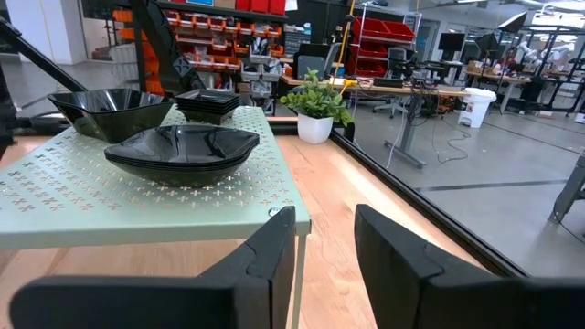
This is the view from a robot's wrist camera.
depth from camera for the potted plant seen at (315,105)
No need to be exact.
~2 feet
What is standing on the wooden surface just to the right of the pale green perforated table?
A potted plant
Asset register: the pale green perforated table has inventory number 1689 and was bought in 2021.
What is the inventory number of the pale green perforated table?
The table's inventory number is 1689.
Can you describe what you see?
Your gripper is in front of a pale green perforated table holding glossy black dishes, with a potted plant beside it and a workshop with desks and storage bins behind.
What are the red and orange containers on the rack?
Storage bins
